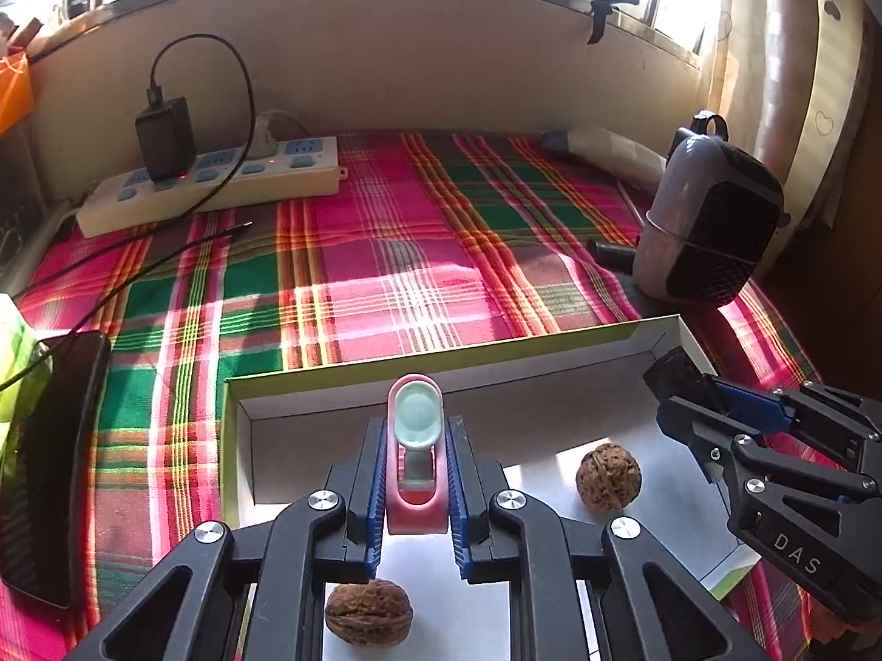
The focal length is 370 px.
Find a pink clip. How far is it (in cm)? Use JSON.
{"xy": [416, 502], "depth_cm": 9.6}
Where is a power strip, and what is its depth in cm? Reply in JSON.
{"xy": [305, 167], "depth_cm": 26.7}
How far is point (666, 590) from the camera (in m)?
0.045
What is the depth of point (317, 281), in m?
0.219
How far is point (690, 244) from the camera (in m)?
0.190
